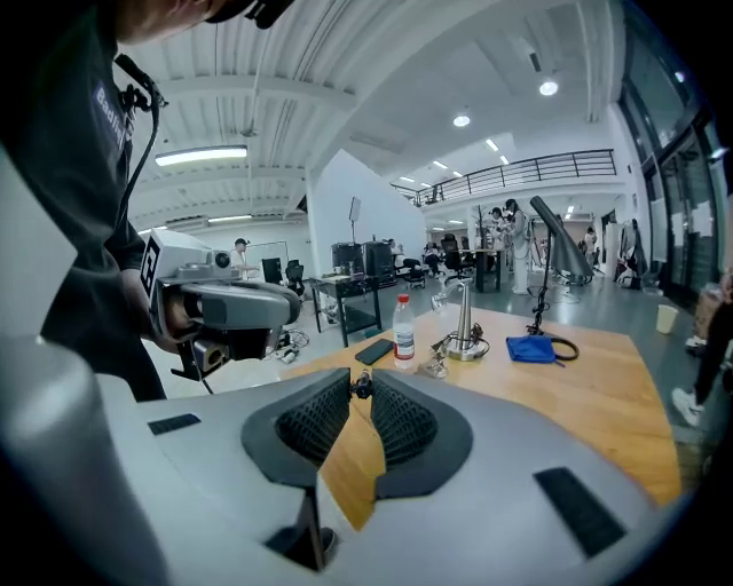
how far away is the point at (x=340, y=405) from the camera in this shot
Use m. I'd say 0.09 meters.
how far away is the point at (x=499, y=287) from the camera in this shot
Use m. I'd say 2.70 meters.
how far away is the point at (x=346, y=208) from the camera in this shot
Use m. I'd say 3.33 meters.
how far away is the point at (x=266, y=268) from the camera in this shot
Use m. I'd say 2.79 meters.
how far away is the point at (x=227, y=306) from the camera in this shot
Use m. I'd say 0.11 meters.
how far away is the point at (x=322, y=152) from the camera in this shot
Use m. I'd say 2.07 meters.
